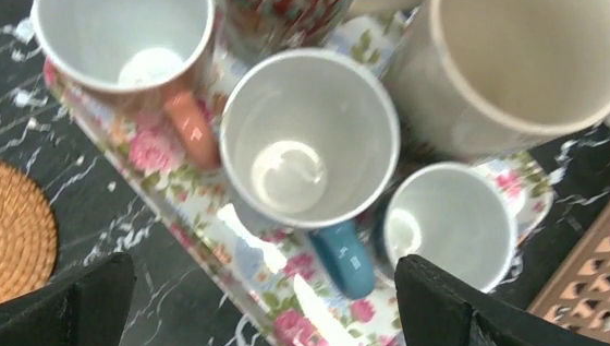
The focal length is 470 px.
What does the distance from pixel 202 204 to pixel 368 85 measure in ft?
0.459

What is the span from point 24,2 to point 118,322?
280 millimetres

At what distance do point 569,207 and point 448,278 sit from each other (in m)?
0.277

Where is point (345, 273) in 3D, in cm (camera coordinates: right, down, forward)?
(1.9, 4.8, 22.1)

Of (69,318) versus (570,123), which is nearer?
(69,318)

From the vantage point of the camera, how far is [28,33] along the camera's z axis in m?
0.314

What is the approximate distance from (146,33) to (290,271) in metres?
0.172

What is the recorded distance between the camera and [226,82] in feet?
1.060

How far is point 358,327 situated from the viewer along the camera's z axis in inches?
11.94

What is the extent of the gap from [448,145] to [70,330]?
0.607 feet

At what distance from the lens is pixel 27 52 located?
311 mm

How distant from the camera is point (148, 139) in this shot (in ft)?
1.010

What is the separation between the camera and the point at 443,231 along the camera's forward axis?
0.285 m

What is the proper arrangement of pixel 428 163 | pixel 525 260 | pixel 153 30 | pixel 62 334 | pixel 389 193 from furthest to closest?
1. pixel 525 260
2. pixel 153 30
3. pixel 428 163
4. pixel 389 193
5. pixel 62 334

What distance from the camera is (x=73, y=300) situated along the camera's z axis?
0.337 ft

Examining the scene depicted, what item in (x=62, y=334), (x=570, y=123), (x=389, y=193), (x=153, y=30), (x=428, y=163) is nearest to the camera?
(x=62, y=334)

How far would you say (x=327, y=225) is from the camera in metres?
0.207

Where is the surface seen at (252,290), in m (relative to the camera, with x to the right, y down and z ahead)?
(-0.034, 0.076, 0.298)

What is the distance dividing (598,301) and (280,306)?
0.192 meters

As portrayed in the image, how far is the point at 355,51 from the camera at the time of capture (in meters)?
0.342

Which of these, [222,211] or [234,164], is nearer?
[234,164]

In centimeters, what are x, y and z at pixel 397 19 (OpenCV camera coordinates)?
(6.4, -10.7, 34.3)

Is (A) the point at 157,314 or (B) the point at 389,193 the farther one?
(A) the point at 157,314
